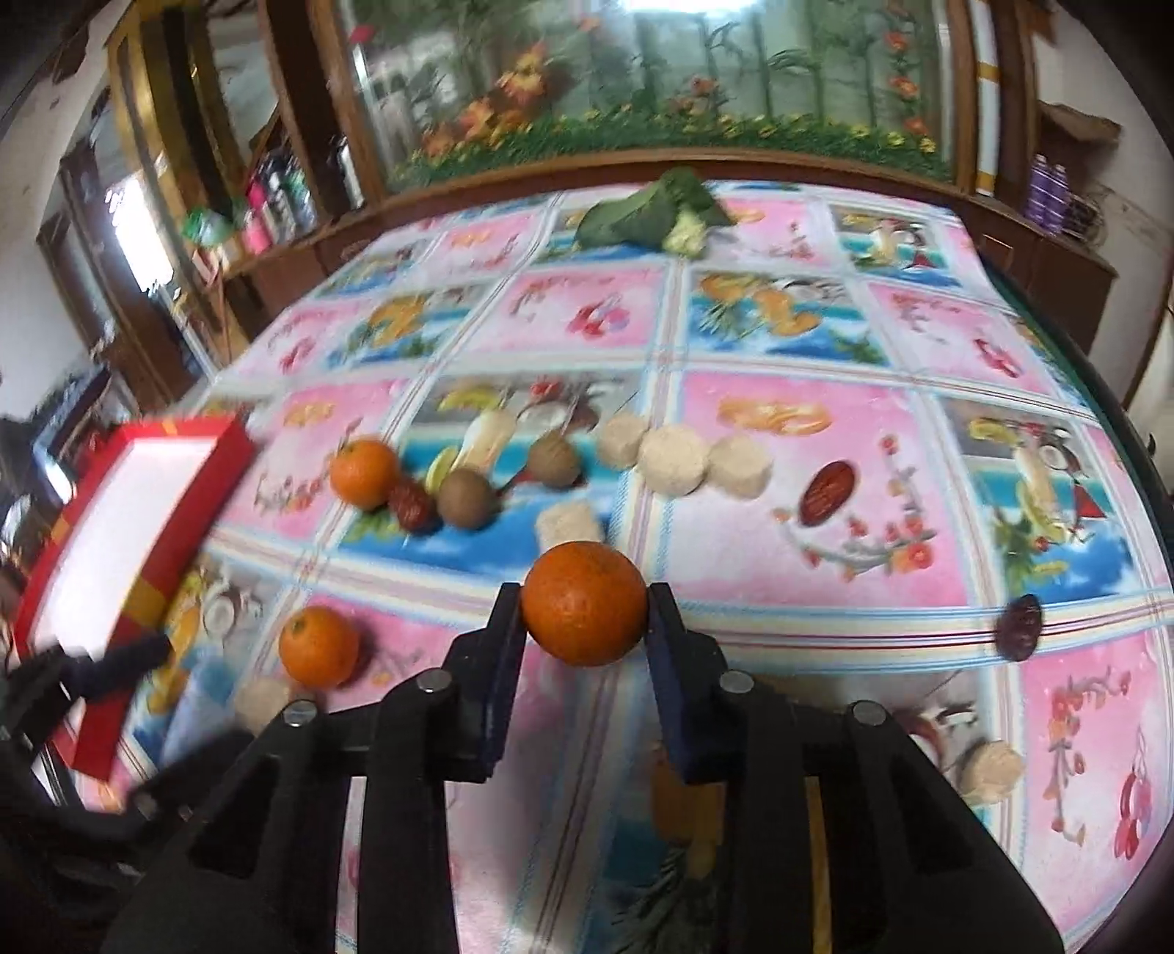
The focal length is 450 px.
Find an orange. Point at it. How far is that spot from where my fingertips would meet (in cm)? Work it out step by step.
Where the fingertips would meet: at (585, 609), depth ≈ 12.9 cm
Orange: at (585, 597), depth ≈ 10.4 cm
Ahead = object depth - fingertip depth = 10.4 - 12.9 = -2.5 cm
Right of the fingertips ≈ 0.0 cm
Down from the fingertips ≈ -1.0 cm
Distance = √(ahead² + right² + down²) = √((-2.5)² + 0.0² + (-1.0)²) = 2.7 cm
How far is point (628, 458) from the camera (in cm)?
18.5
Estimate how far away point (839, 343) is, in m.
0.231
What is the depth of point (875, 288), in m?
0.278
